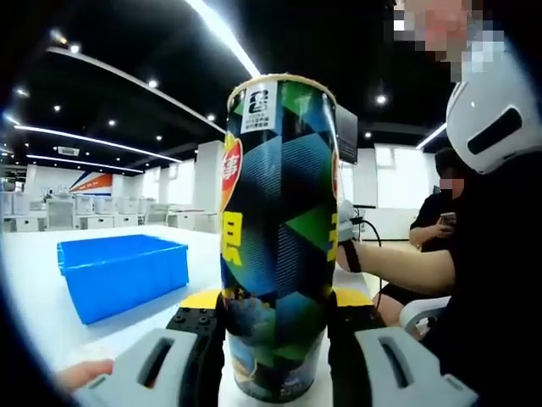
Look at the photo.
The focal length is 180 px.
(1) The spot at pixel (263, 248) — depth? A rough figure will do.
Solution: 0.07 meters
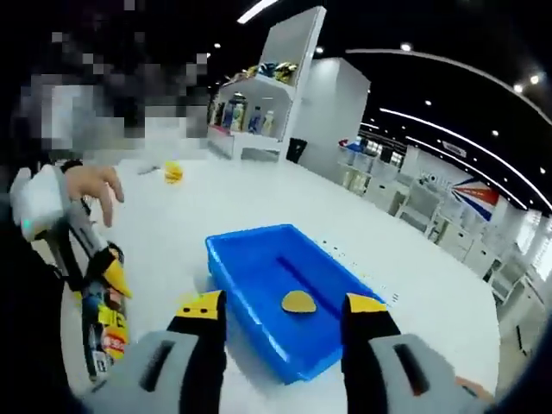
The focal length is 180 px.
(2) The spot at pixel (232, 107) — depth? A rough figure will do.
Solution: 1.08 meters
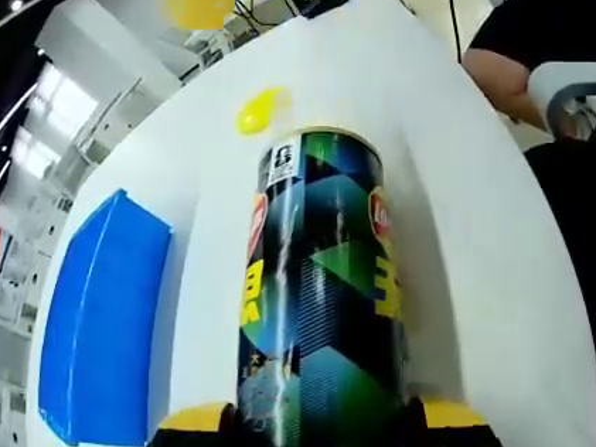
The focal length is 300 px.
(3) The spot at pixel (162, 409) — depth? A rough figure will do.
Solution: 0.19 meters
